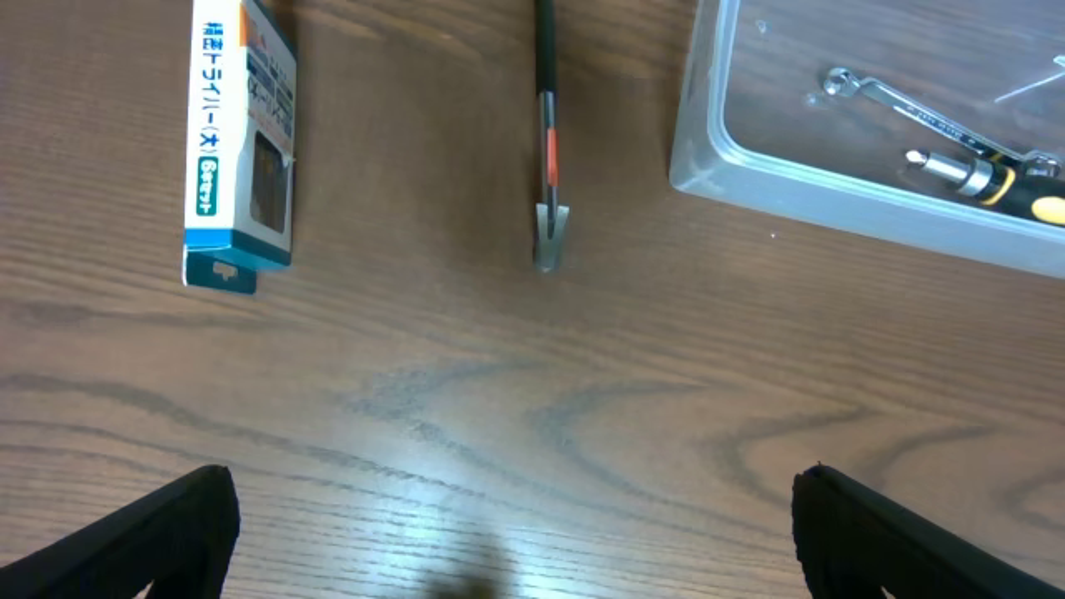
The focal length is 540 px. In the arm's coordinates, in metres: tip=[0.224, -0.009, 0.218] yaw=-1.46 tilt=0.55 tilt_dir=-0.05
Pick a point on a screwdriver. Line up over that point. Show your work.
Screwdriver: pixel (1025, 197)
Where the gripper would land: (497, 390)
Offset right in the picture ≈ 0.332 m
Offset up in the picture ≈ 0.124 m
Picture right, in the arm's axes = (cos(yaw), sin(yaw)) = (cos(-1.46), sin(-1.46)) = (0.111, -0.994)
Picture up, in the arm's axes = (-sin(yaw), cos(yaw)) = (0.994, 0.111)
Move = offset right × picture right + offset up × picture up = 0.332 × (0.111, -0.994) + 0.124 × (0.994, 0.111) = (0.160, -0.316) m
New position = tip + move = (0.224, -0.009) + (0.160, -0.316) = (0.384, -0.325) m
Length of the move = √(0.160² + (-0.316)²) = 0.354 m
Lined up before moving (within 0.02 m)? 0.354 ≥ 0.02, so no
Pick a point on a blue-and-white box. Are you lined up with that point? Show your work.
Blue-and-white box: pixel (242, 67)
Where the gripper would land: (497, 390)
Offset right in the picture ≈ -0.124 m
Offset up in the picture ≈ 0.155 m
Picture right, in the arm's axes = (cos(yaw), sin(yaw)) = (cos(-1.46), sin(-1.46)) = (0.111, -0.994)
Picture up, in the arm's axes = (-sin(yaw), cos(yaw)) = (0.994, 0.111)
Move = offset right × picture right + offset up × picture up = -0.124 × (0.111, -0.994) + 0.155 × (0.994, 0.111) = (0.140, 0.140) m
New position = tip + move = (0.224, -0.009) + (0.140, 0.140) = (0.364, 0.131) m
Length of the move = √(0.140² + 0.140²) = 0.198 m
Lined up (within 0.02 m)? 0.198 ≥ 0.02, so no
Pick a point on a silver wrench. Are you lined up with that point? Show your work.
Silver wrench: pixel (1037, 163)
Where the gripper would land: (497, 390)
Offset right in the picture ≈ 0.361 m
Offset up in the picture ≈ 0.152 m
Picture right, in the arm's axes = (cos(yaw), sin(yaw)) = (cos(-1.46), sin(-1.46)) = (0.111, -0.994)
Picture up, in the arm's axes = (-sin(yaw), cos(yaw)) = (0.994, 0.111)
Move = offset right × picture right + offset up × picture up = 0.361 × (0.111, -0.994) + 0.152 × (0.994, 0.111) = (0.191, -0.342) m
New position = tip + move = (0.224, -0.009) + (0.191, -0.342) = (0.415, -0.351) m
Length of the move = √(0.191² + (-0.342)²) = 0.392 m
Lined up (within 0.02 m)? 0.392 ≥ 0.02, so no
